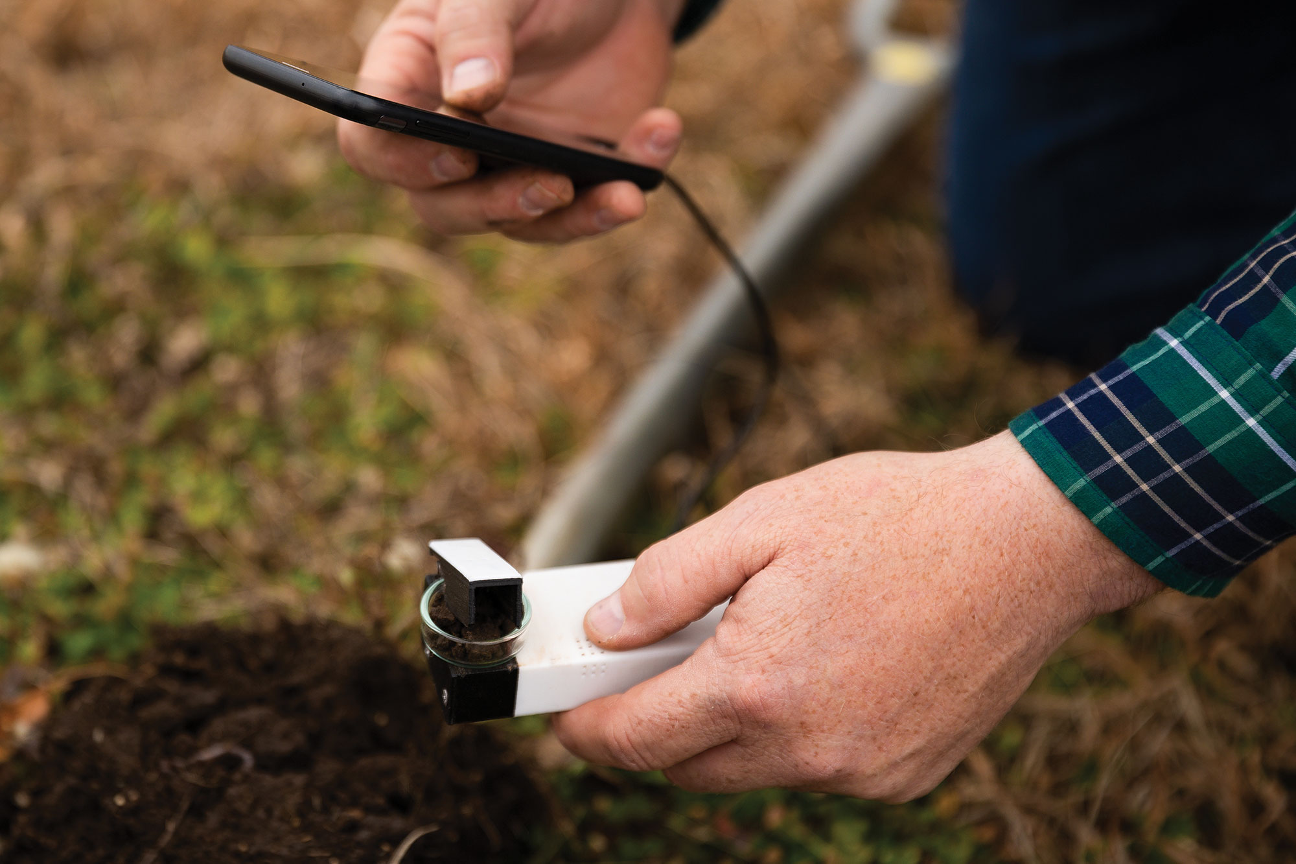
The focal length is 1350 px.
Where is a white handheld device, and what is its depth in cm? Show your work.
Location: (530, 634)
Edges: (421, 621), (691, 653)
Size in pixels = √((691 - 421)² + (653 - 621)²) = 272 px
Real size ≈ 8.2 cm
Depth = focal length × real size / size in pixels = 1350 × 8.2 / 272 = 40.7 cm
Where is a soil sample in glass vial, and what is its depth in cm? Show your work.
Location: (473, 633)
Edges: (428, 615), (514, 649)
Size in pixels = √((514 - 428)² + (649 - 615)²) = 92 px
Real size ≈ 2.8 cm
Depth = focal length × real size / size in pixels = 1350 × 2.8 / 92 = 41.1 cm
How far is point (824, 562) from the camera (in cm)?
39.0
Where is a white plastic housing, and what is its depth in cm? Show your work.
Location: (578, 656)
Edges: (518, 654), (718, 620)
Size in pixels = √((718 - 518)² + (654 - 620)²) = 203 px
Real size ≈ 6.3 cm
Depth = focal length × real size / size in pixels = 1350 × 6.3 / 203 = 41.9 cm
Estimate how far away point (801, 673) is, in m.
0.388
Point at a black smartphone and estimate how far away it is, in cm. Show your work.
Location: (438, 120)
Edges: (224, 61), (659, 182)
Size in pixels = √((659 - 224)² + (182 - 61)²) = 452 px
Real size ≈ 14.1 cm
Depth = focal length × real size / size in pixels = 1350 × 14.1 / 452 = 42.1 cm
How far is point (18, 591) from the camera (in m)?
0.562
